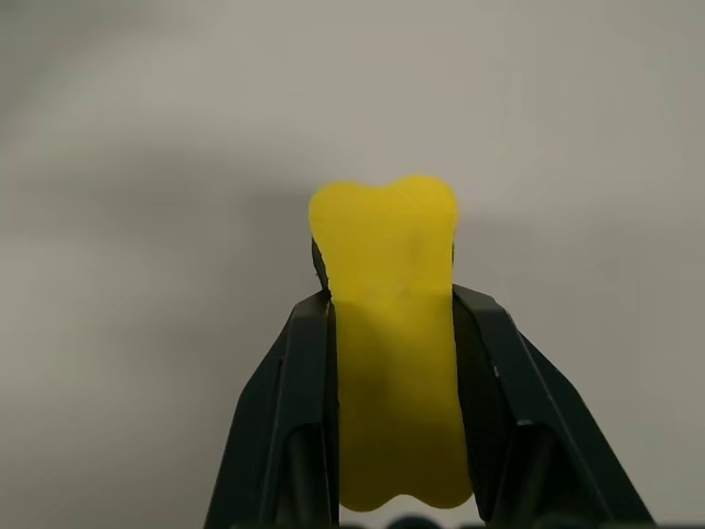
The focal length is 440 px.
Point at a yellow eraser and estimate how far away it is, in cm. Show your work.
Location: (394, 332)
Endpoints: (382, 187), (398, 494)
Span in pixels = √((398 − 382)² + (494 − 187)²) = 307 px
True span ≈ 6.1 cm
Distance from the camera = focal length × true span / span in pixels = 440 × 6.1 / 307 = 8.7 cm
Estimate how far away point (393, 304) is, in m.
0.087
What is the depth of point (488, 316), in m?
0.078
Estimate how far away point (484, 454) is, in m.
0.071
